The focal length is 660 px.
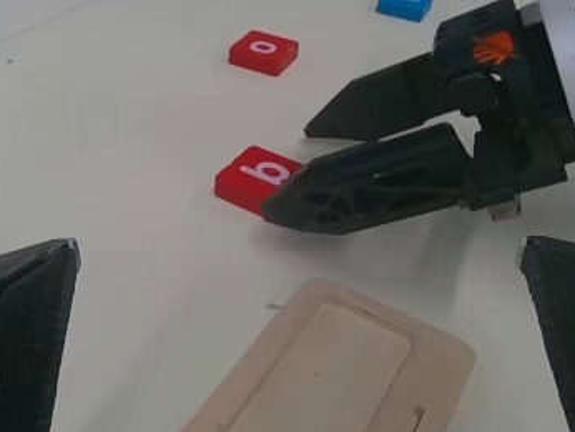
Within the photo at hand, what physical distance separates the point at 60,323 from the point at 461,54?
170mm

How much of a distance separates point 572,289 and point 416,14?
0.380 meters

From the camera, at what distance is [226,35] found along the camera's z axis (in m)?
0.405

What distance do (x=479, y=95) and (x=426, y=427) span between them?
10.9 centimetres

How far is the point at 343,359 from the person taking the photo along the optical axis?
217mm

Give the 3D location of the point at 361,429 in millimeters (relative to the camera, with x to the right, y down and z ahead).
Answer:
(22, 64, 198)

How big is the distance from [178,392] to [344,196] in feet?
0.285

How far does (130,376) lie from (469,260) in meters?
0.136

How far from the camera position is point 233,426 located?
193 mm

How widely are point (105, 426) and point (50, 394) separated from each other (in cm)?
11.0

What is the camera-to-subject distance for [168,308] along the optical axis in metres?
0.228

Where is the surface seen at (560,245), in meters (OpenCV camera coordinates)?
(0.041, 0.004, 0.101)

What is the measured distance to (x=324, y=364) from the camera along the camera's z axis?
0.215 metres

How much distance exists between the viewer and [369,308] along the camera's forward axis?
23.4 centimetres

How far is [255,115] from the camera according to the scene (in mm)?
332

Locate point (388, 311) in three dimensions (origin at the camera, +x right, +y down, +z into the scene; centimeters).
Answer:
(3.5, 3.4, 23.4)

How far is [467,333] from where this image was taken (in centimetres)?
23.4

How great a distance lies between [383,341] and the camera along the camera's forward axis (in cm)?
22.4
